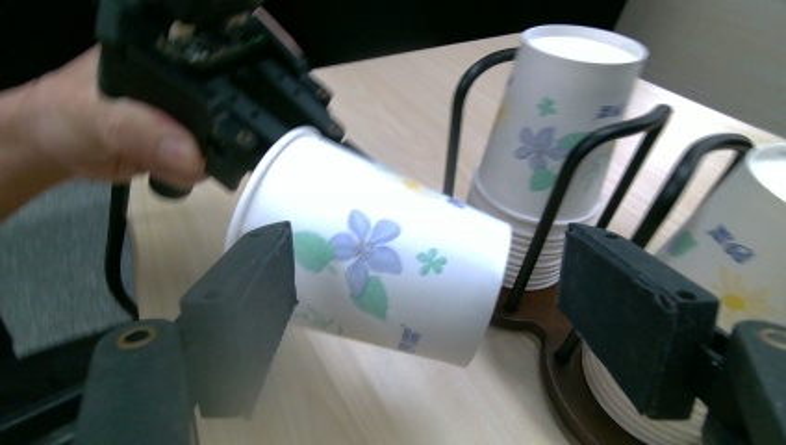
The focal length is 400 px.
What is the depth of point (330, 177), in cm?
12.9
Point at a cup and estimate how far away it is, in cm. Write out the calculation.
Position in the image: (403, 253)
Edge pixels: (241, 194), (490, 314)
Apparent size = √((490 - 241)² + (314 - 194)²) = 276 px
Real size ≈ 8.4 cm
Distance from the camera = focal length × real size / apparent size = 400 × 8.4 / 276 = 12.2 cm
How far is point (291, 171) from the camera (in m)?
0.127
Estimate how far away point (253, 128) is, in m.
0.150
